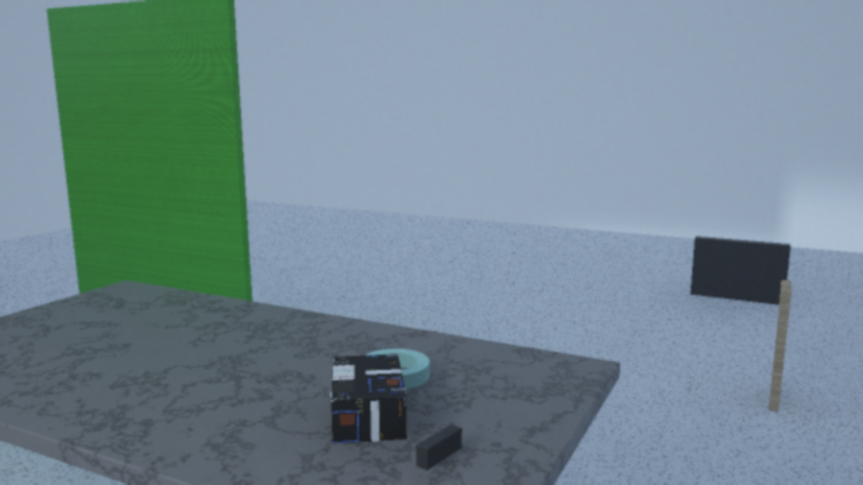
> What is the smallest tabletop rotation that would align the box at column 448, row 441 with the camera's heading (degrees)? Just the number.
39
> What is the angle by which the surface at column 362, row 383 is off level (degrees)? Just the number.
0
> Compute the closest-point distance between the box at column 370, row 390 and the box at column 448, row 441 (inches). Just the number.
2.1
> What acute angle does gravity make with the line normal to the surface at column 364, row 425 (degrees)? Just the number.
90
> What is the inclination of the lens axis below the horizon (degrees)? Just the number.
12
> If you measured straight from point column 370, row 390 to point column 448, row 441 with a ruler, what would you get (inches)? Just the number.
5.0
